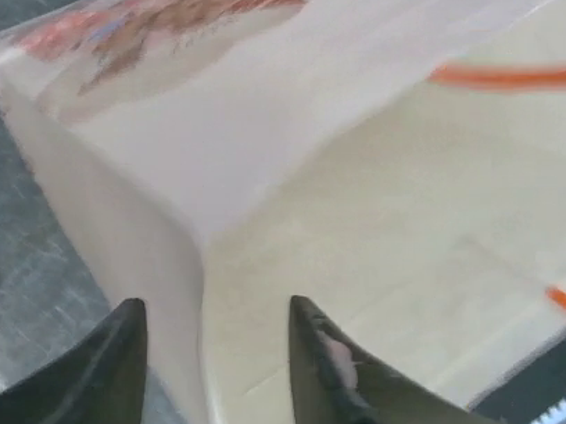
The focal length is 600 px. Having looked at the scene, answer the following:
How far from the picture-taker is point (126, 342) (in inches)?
4.27

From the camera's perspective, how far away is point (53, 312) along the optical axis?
1.216 feet

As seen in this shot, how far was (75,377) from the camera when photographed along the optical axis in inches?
3.49

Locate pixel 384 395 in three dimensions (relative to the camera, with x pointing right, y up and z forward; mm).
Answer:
(14, -26, 87)

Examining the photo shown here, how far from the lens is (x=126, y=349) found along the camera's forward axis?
0.351 feet

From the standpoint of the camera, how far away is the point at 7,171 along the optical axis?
1.202ft

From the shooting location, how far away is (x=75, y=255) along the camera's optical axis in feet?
1.238

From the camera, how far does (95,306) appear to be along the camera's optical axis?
381 mm

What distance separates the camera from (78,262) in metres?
0.378

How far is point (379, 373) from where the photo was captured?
9.6cm

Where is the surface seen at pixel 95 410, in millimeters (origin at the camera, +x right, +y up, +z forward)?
(-26, -28, 81)
